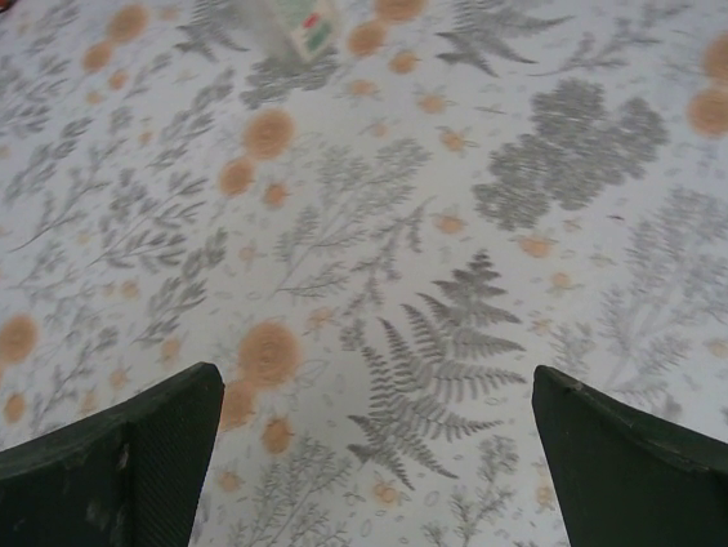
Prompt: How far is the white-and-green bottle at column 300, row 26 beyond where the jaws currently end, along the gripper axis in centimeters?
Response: 33.9 cm

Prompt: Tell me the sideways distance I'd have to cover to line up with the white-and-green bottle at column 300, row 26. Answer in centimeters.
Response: Left: 6.0 cm

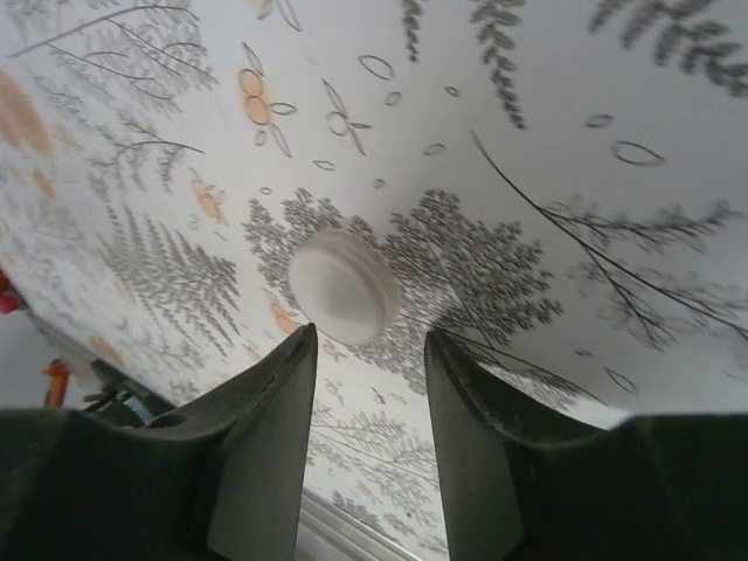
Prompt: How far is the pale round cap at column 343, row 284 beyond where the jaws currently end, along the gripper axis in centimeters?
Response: 1.4 cm

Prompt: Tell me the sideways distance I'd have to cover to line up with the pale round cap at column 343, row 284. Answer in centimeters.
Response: Left: 0.9 cm

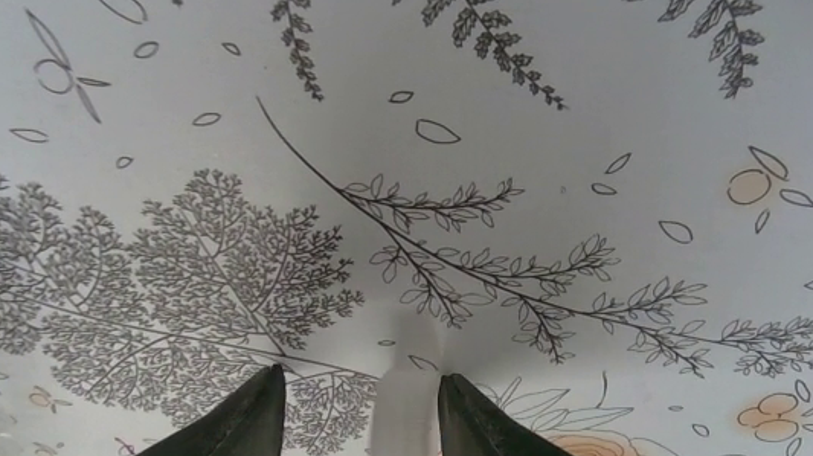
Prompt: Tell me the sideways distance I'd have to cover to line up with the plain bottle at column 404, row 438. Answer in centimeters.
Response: Right: 1.1 cm

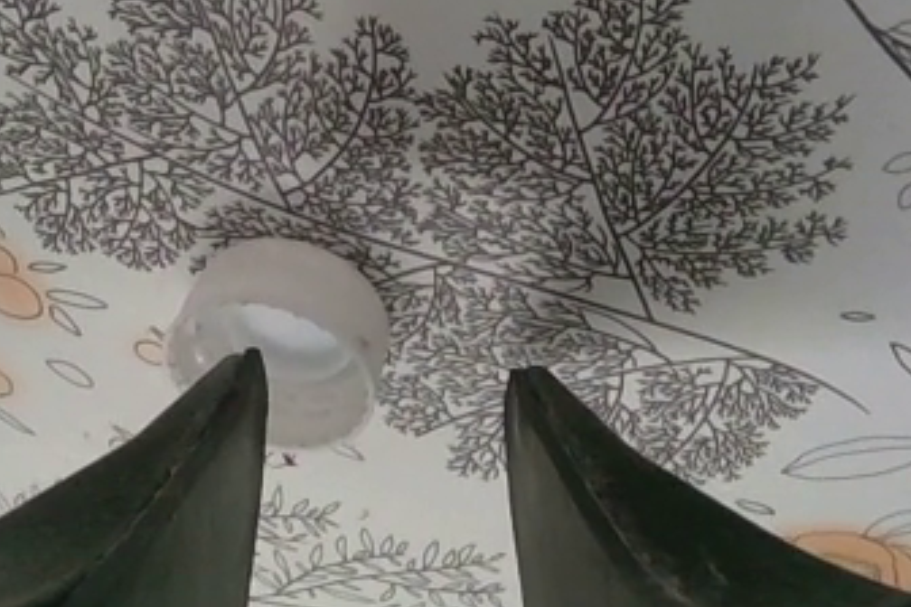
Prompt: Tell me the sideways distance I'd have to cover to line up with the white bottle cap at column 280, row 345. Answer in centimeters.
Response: Left: 1.6 cm

